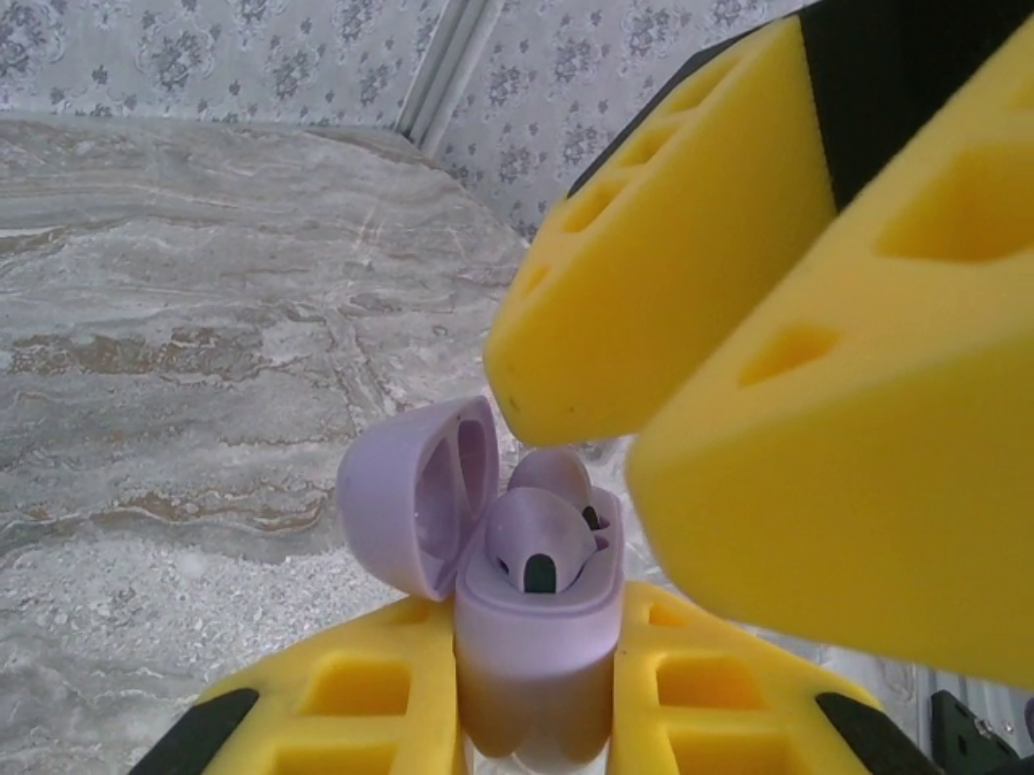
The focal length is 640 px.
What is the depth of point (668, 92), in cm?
10.1
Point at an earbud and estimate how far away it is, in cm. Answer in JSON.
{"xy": [540, 541], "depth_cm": 7.3}
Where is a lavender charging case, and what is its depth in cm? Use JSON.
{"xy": [566, 669], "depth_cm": 6.8}
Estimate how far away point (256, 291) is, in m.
0.407
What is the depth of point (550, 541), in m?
0.073
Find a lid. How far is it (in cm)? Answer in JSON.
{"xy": [414, 477], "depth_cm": 7.1}
